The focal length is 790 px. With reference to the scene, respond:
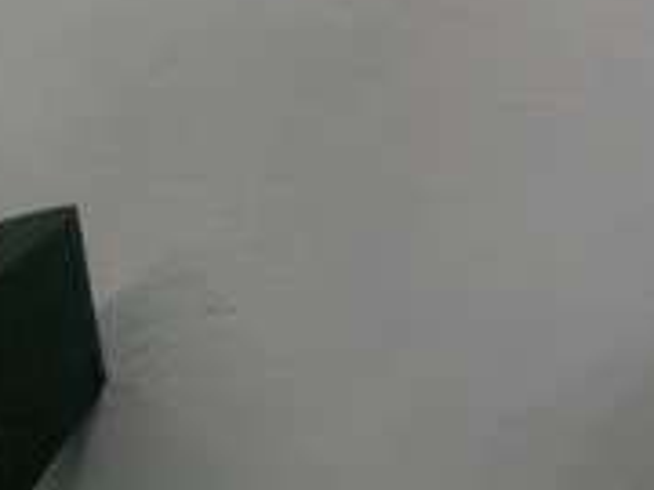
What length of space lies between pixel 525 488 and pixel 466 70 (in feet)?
0.200

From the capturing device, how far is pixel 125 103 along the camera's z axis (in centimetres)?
11.9

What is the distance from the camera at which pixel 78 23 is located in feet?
0.413

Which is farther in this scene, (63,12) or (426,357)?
(63,12)

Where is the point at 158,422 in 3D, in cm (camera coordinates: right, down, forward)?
(-2.0, 2.2, 9.8)

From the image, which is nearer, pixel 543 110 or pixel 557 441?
pixel 557 441

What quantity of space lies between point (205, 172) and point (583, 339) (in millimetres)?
56

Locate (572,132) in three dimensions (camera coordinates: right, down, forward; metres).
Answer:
(0.036, -0.016, 0.111)

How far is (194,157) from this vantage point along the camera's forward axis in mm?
114

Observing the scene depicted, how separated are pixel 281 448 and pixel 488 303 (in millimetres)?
32

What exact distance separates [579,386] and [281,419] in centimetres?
3.7

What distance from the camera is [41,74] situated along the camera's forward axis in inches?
4.82

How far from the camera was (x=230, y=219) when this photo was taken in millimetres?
109

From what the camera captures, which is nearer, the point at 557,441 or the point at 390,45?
the point at 557,441

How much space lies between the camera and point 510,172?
0.109m

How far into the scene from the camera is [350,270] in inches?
4.11

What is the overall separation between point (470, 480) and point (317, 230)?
38 mm

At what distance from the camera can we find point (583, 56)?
4.59 inches

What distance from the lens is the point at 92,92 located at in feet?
0.395

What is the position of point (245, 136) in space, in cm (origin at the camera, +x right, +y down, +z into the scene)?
(-1.1, -1.5, 11.5)
